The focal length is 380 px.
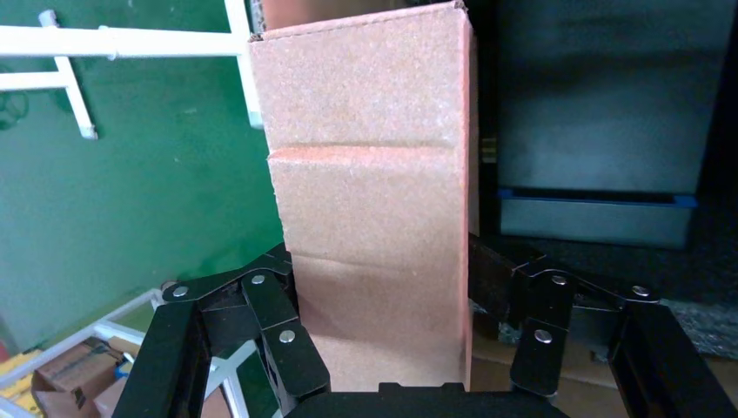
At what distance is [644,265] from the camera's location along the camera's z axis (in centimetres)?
32.4

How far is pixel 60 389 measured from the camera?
119.3cm

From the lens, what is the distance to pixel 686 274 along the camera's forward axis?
0.995 ft

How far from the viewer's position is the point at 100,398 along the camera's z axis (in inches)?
48.70

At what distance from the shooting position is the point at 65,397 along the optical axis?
118.8 centimetres

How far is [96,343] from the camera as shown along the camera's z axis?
142.0cm

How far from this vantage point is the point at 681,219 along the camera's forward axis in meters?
0.332

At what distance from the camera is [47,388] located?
1226 mm

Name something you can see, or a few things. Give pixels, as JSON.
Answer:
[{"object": "box", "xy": [370, 201]}]
